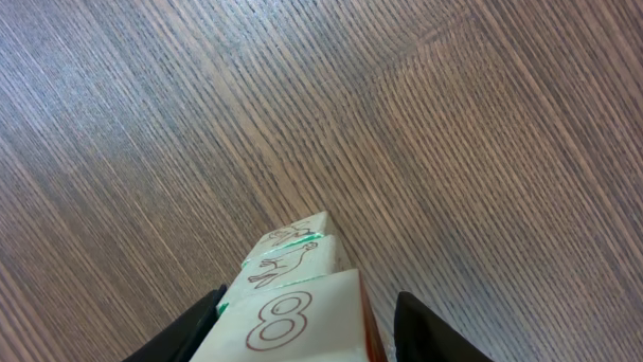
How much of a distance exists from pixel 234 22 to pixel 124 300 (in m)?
0.13

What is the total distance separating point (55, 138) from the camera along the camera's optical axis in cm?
14.0

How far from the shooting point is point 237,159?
0.448ft

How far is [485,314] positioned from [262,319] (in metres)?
0.11

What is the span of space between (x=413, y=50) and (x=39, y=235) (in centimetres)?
17.6

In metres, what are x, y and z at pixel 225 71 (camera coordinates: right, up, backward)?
(-0.037, 0.042, -0.131)

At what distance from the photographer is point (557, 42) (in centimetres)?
12.2

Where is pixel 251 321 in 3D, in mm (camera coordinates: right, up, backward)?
(-13, -25, -61)

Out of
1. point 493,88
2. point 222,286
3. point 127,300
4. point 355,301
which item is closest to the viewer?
point 355,301

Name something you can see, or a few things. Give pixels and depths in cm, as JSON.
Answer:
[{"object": "brown wood-grain desk", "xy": [135, 120], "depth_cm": 13.7}]

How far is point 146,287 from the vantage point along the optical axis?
0.15m

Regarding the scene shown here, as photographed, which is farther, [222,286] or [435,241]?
[435,241]

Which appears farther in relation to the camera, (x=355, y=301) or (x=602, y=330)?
(x=602, y=330)

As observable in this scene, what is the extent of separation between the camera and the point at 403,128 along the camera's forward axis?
130 millimetres

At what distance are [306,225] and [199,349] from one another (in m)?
0.07

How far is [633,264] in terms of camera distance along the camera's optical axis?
13.2cm

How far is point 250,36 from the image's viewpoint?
12.9 centimetres

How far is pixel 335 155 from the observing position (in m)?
0.13
